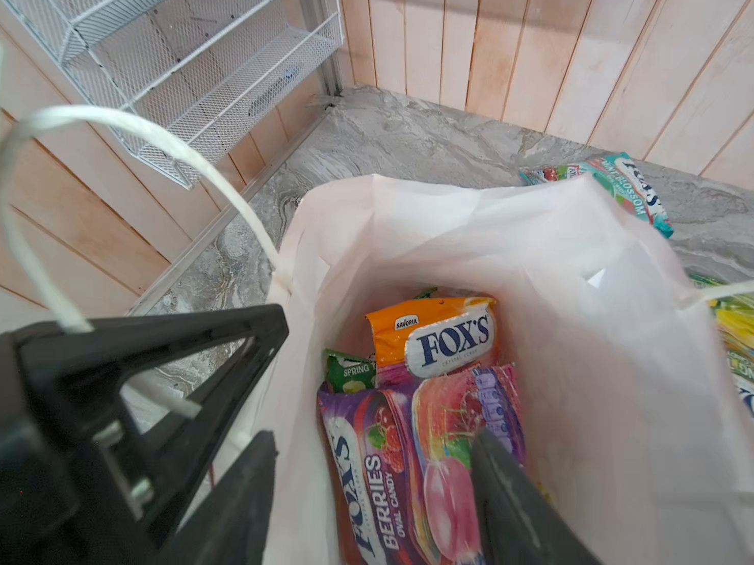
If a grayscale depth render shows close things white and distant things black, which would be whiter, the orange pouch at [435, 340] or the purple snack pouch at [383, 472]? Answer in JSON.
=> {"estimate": "the purple snack pouch"}
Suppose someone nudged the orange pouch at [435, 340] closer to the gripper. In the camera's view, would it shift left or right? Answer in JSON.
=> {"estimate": "left"}
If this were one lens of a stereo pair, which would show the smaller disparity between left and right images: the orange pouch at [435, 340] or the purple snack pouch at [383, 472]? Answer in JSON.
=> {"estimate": "the orange pouch"}
